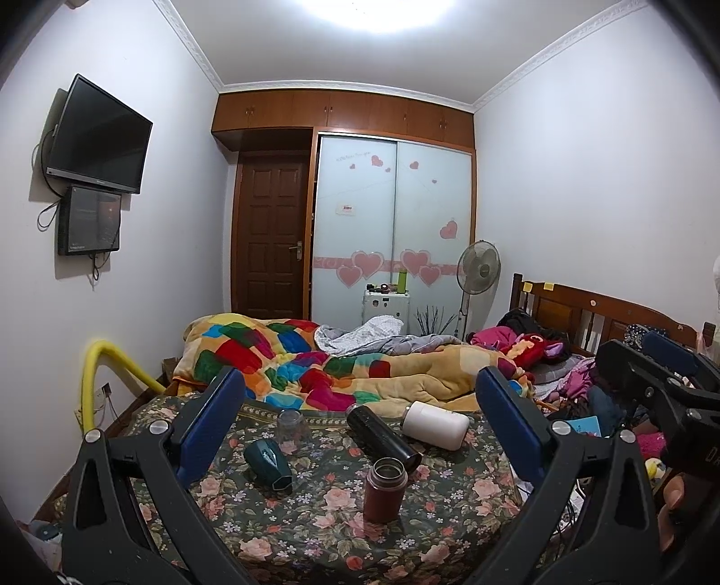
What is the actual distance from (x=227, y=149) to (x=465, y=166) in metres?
2.481

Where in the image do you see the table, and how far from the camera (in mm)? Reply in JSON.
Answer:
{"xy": [450, 504], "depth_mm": 356}

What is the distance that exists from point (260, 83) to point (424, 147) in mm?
1681

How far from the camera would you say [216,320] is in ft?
3.615

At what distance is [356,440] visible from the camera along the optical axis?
1.752ft

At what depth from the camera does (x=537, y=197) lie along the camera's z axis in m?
1.511

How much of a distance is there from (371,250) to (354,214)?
0.348 m

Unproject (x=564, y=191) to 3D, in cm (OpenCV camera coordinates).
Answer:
(121.0, -58.9, 124.4)

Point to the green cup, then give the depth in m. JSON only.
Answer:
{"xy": [269, 464], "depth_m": 0.386}

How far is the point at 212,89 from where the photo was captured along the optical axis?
173.9 cm

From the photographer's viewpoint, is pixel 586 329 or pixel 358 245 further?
pixel 358 245

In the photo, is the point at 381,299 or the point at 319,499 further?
the point at 381,299

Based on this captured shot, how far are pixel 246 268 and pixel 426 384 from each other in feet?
8.259

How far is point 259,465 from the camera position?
0.384 metres

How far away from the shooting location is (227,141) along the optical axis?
7.422ft

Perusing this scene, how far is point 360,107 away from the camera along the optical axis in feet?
7.000

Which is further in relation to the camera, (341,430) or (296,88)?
(296,88)

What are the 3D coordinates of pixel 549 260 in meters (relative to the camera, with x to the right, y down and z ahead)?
(1.175, -0.187, 1.429)

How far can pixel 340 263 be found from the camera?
7.810 feet
